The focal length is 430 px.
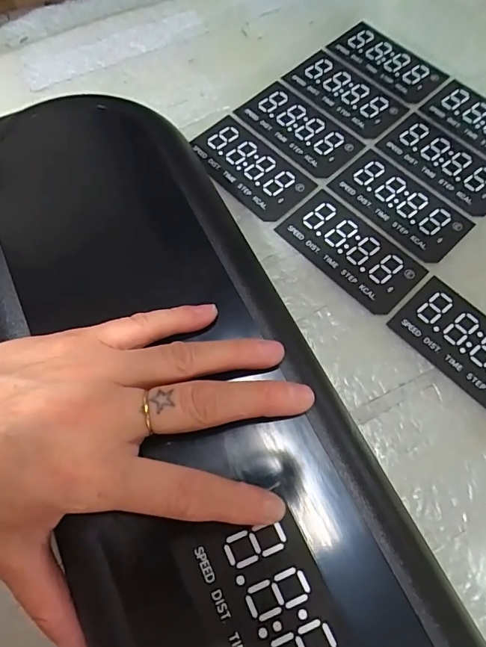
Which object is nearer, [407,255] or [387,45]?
[407,255]

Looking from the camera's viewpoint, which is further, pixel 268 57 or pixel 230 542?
pixel 268 57

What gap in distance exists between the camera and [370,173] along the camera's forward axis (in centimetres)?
30.7

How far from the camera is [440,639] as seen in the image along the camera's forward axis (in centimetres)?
15.7

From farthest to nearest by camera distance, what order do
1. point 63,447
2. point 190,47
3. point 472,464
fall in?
point 190,47
point 472,464
point 63,447

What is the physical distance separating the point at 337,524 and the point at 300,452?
0.03m

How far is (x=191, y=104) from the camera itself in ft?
1.09

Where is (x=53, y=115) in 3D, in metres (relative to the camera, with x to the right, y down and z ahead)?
(-0.118, -0.130, 0.267)

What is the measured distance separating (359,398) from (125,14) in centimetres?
37.6

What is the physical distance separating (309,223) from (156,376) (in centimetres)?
16.6

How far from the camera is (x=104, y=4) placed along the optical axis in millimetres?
374

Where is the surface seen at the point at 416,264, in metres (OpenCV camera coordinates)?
(0.113, -0.038, 0.277)

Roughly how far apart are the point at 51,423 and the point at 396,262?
22.3 cm

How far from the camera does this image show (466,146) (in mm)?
317

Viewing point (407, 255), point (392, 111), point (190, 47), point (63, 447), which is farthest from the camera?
point (190, 47)

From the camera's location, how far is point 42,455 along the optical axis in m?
0.16

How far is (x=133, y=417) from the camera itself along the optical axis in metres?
0.17

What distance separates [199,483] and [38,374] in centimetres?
7.6

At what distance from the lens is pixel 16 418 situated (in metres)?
0.16

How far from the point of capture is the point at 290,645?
15.8cm

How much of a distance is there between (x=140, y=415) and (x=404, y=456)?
148mm

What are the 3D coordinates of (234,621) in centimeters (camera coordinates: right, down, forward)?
(-0.3, 11.3, 16.2)
